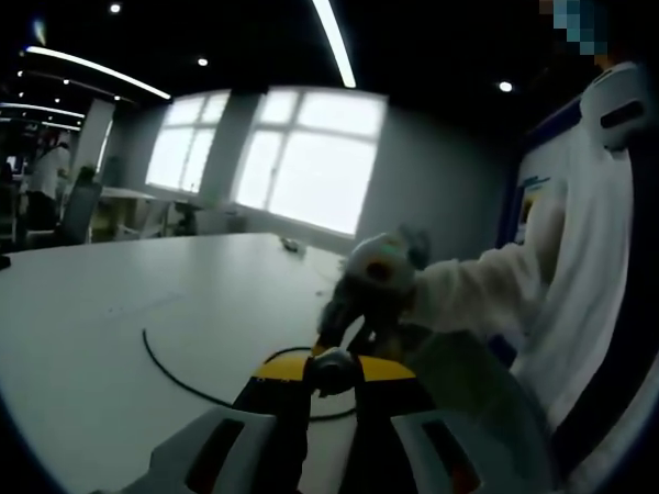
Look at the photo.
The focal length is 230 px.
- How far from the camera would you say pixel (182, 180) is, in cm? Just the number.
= 298.5
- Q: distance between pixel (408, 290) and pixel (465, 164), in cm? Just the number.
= 259.9
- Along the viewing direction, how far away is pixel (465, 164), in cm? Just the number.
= 217.6
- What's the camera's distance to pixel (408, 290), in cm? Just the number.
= 24.2
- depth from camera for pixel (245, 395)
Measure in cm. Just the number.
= 7.2
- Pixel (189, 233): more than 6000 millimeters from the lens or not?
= No.
